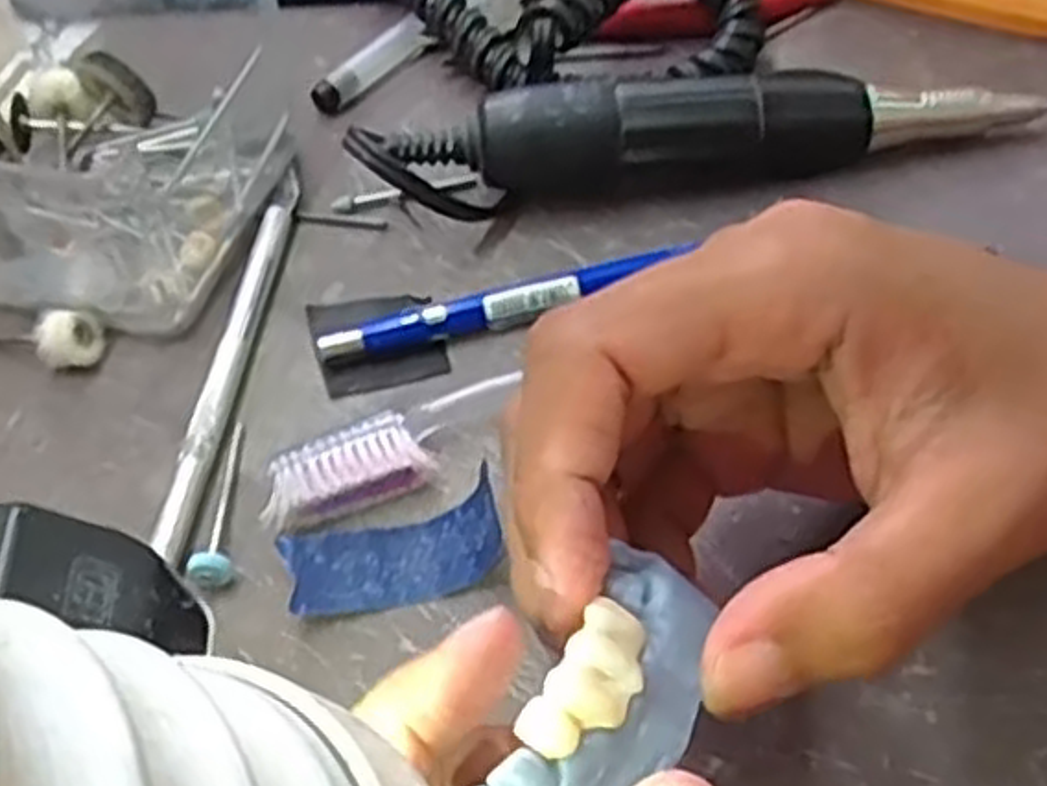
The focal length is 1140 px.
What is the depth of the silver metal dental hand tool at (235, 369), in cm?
29.5
